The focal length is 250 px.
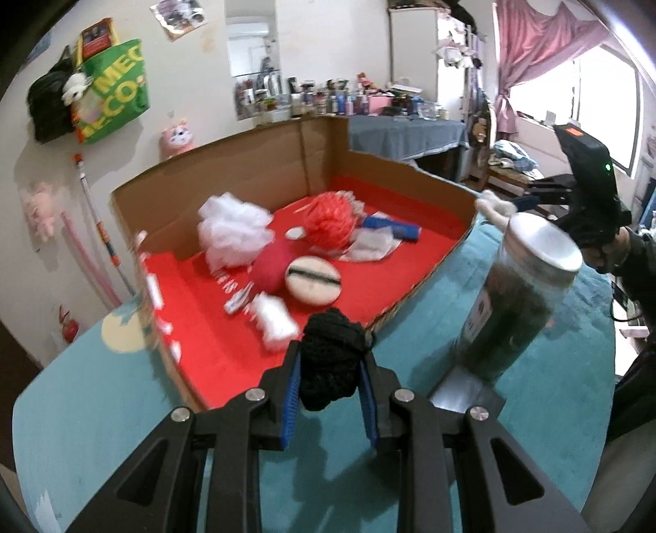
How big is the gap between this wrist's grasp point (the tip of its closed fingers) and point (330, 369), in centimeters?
3.4

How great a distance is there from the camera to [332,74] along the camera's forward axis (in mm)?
1186

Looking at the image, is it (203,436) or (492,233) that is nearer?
(203,436)

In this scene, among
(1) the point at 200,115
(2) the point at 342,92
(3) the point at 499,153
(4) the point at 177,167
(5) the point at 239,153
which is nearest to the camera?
(4) the point at 177,167

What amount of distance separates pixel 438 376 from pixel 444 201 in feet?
0.774

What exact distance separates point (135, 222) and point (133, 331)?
0.130 meters

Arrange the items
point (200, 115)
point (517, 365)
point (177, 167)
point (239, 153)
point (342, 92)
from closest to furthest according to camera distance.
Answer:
point (517, 365) → point (177, 167) → point (239, 153) → point (200, 115) → point (342, 92)

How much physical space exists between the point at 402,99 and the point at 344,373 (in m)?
1.703

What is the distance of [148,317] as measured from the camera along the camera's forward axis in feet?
0.508

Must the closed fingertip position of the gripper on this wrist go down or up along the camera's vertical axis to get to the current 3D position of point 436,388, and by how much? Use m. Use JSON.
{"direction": "down", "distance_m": 0.019}

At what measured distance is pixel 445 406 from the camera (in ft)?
0.345

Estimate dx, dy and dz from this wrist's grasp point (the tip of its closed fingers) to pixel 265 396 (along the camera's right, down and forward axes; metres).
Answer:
(-0.020, 0.002, -0.055)

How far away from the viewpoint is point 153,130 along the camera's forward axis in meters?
0.765

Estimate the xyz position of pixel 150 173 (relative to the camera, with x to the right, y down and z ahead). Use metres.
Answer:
(-0.208, -0.130, 0.218)

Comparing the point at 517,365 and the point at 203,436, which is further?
the point at 517,365

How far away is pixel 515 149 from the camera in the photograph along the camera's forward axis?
141.9 cm

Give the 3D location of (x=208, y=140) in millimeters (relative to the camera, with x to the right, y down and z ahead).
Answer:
(-591, -710, 987)

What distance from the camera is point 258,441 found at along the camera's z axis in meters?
0.063

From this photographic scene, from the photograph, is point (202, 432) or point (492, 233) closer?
point (202, 432)

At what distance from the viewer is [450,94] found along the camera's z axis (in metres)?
1.331

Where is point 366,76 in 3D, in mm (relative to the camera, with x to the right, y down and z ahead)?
(267, -1468, 1313)

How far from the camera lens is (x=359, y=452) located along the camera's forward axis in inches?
5.70

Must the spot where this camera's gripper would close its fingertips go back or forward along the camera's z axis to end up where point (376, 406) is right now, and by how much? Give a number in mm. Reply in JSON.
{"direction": "back", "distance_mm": 56}

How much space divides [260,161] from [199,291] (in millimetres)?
199

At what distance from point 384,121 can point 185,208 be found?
42.10 inches

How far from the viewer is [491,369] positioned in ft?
0.506

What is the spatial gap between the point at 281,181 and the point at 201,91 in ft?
3.344
